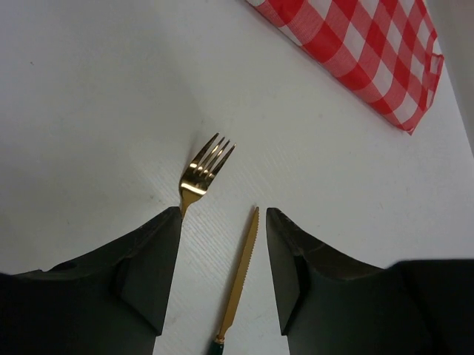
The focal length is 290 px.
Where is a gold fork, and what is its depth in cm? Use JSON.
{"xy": [201, 172], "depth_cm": 22.7}
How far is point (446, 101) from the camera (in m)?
0.457
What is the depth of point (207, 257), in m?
0.234
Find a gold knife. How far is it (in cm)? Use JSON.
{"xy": [241, 274], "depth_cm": 25.0}
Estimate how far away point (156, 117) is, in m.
0.211
